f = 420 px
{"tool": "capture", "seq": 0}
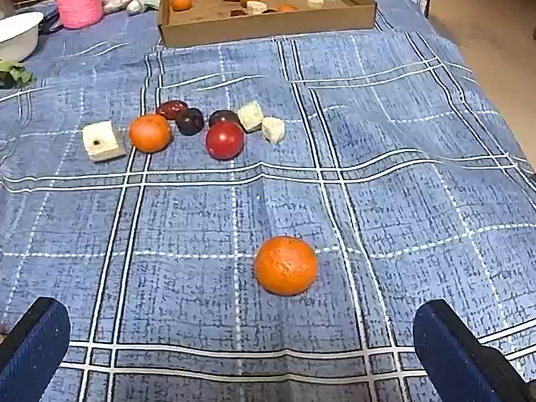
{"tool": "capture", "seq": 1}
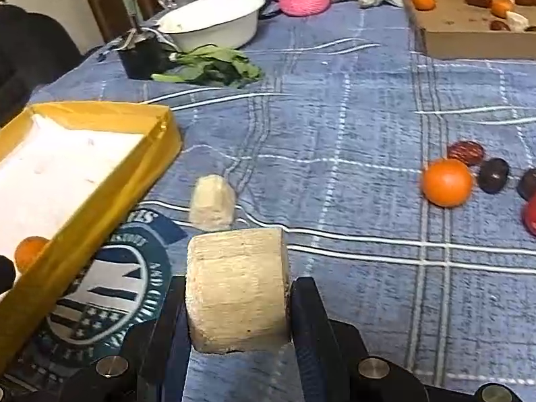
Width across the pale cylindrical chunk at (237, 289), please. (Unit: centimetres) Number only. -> 2.7
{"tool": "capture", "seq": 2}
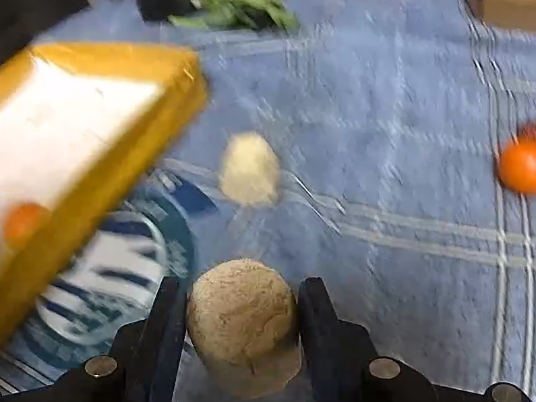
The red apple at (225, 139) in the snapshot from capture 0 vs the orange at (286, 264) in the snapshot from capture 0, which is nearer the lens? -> orange
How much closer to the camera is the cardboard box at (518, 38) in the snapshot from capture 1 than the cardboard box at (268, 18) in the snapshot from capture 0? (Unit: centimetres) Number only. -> 16.0
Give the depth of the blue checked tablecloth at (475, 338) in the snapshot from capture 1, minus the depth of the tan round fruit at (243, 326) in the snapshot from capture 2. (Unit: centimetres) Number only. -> 7.2
